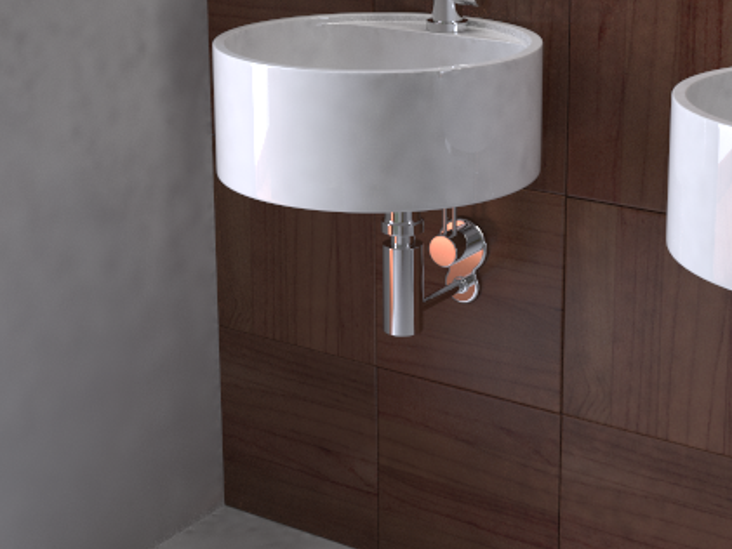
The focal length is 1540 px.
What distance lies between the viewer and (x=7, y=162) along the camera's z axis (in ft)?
6.87

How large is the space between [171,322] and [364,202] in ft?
2.39

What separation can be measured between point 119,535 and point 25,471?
0.25m

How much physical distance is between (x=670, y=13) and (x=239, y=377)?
38.9 inches

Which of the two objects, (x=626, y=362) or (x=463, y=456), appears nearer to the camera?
(x=626, y=362)

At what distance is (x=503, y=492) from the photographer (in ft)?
7.48

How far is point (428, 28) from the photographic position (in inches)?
80.4

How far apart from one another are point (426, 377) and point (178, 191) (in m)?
0.48

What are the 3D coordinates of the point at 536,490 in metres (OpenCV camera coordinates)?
(0.25, 0.31, 2.24)

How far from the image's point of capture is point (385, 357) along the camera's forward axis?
7.67 ft

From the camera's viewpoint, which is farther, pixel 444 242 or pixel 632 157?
pixel 444 242

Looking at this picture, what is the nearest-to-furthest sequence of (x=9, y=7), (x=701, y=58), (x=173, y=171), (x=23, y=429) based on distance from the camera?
(x=701, y=58)
(x=9, y=7)
(x=23, y=429)
(x=173, y=171)

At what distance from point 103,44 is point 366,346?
60 cm

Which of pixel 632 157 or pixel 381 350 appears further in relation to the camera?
pixel 381 350

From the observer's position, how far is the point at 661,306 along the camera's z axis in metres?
2.04

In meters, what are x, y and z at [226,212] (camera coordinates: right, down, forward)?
(-0.22, -0.10, 2.45)

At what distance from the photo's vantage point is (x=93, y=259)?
2265mm

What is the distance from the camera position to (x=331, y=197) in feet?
5.88

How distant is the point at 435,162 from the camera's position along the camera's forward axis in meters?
1.78

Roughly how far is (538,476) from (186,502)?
0.62m

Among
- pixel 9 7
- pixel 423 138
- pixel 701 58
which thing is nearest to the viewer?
pixel 423 138

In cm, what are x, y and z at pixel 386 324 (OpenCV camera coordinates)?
(3, 7, 208)

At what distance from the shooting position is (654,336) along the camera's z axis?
2055 mm
